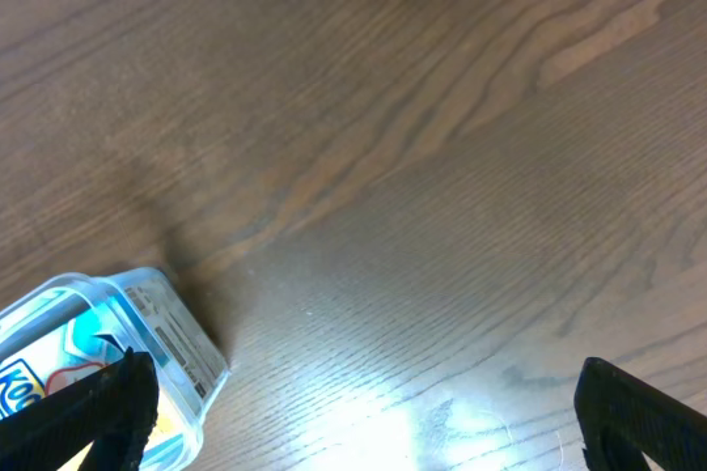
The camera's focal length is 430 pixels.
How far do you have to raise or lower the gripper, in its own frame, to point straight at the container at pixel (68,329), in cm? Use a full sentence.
The gripper's vertical error to the container at pixel (68,329), expressed in its own frame, is 11.8 cm down.
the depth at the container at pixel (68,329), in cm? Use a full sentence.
The distance between the lens and the container at pixel (68,329) is 30.4 cm.
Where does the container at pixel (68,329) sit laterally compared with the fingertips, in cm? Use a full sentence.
Taken left-right from the claw, the container at pixel (68,329) is located 21.5 cm to the left.
